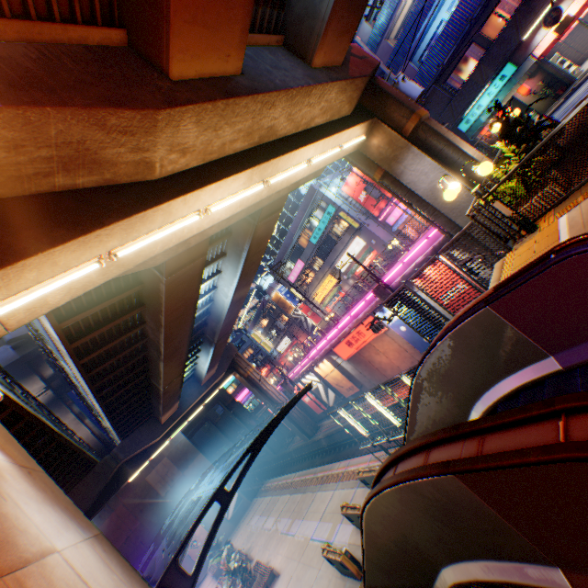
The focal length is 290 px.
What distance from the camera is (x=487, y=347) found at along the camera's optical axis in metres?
3.48

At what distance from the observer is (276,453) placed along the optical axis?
46625 mm

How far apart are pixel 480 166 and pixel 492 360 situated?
4.74 meters

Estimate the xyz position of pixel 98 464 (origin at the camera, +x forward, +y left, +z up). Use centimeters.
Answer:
(2675, 1776, -1551)

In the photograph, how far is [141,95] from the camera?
17.2ft

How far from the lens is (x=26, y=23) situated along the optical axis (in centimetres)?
480

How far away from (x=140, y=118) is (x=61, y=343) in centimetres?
1035

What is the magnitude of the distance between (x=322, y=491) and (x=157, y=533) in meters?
23.9

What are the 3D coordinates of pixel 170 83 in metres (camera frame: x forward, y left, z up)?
(5.82, 2.45, 4.17)

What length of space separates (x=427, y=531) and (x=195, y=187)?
22.5 ft

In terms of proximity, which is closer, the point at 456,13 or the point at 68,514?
the point at 68,514

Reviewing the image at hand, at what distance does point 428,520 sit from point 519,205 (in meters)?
6.85

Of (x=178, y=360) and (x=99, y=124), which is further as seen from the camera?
(x=178, y=360)

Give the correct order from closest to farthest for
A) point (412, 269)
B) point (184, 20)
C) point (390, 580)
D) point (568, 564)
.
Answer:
point (568, 564) → point (390, 580) → point (184, 20) → point (412, 269)

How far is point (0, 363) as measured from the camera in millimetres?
28891

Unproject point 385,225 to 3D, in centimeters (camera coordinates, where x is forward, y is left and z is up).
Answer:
(3222, -1002, 750)

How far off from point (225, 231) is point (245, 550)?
2893 centimetres

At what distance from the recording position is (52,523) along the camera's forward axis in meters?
3.63

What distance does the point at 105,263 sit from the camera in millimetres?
5570

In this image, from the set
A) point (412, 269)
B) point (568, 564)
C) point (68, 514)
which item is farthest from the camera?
point (412, 269)

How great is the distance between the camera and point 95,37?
556 cm

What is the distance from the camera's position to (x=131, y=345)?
52.6 feet
